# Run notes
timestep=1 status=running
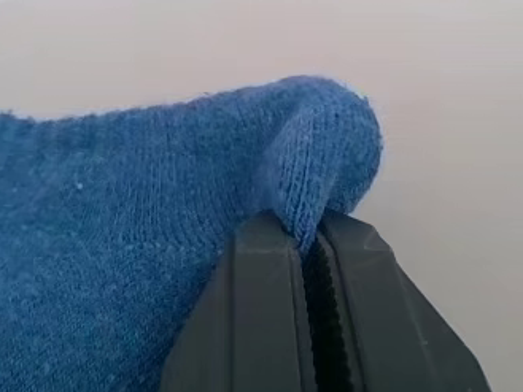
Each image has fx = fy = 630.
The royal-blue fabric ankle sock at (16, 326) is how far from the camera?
89 mm

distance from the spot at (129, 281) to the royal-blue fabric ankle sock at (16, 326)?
17 mm

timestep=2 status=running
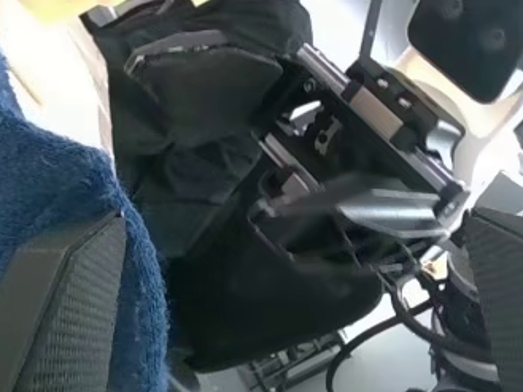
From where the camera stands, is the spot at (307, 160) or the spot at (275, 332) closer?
The spot at (307, 160)

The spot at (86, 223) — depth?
99 mm

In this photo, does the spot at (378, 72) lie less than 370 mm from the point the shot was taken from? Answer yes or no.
Yes

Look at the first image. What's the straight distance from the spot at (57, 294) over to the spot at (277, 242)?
37 mm

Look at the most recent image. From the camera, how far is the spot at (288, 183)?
222 mm

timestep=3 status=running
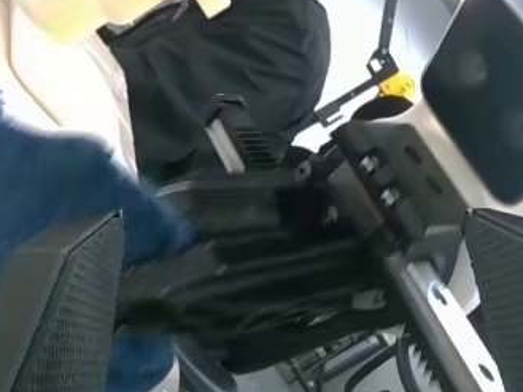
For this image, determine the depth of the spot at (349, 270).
158 mm

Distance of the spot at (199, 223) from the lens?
146 mm

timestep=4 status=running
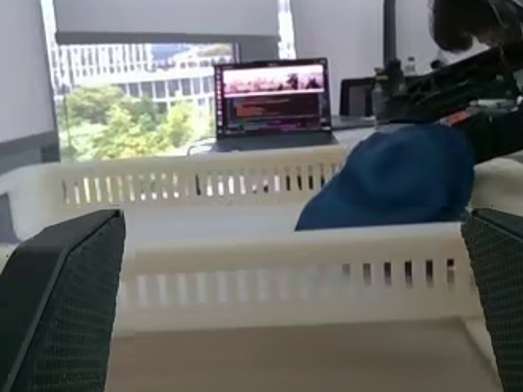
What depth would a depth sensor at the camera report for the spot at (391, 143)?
348 mm

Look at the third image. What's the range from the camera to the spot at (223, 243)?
141 mm

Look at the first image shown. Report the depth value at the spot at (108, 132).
134 mm

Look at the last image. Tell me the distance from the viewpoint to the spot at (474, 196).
349 mm

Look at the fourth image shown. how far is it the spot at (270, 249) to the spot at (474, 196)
146 mm

